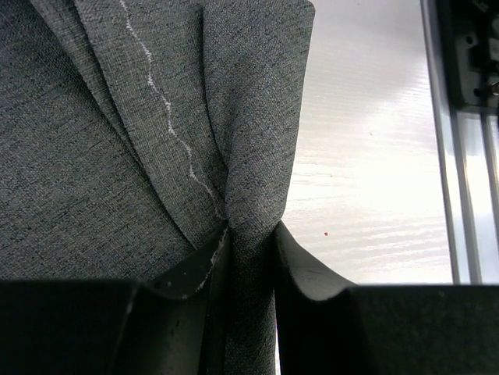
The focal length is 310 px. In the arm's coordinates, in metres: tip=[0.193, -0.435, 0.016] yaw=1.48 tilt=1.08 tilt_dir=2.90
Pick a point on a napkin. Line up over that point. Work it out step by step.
Napkin: pixel (117, 141)
Going straight down, the gripper lands at: (250, 227)
Gap right in the image ≈ -0.064 m
Gap up in the image ≈ 0.040 m
Image right, in the arm's axes = (cos(yaw), sin(yaw)) = (cos(1.48), sin(1.48)) = (0.091, 0.996)
Image up, in the arm's axes = (-sin(yaw), cos(yaw)) = (-0.996, 0.091)
Move = gap right × image right + gap up × image up = -0.064 × (0.091, 0.996) + 0.040 × (-0.996, 0.091) = (-0.046, -0.060) m
Goal = tip + move = (0.193, -0.435) + (-0.046, -0.060) = (0.147, -0.495) m
Distance to move = √((-0.046)² + (-0.060)²) = 0.076 m
Already lined up (within 0.02 m)? 0.076 ≥ 0.02, so no
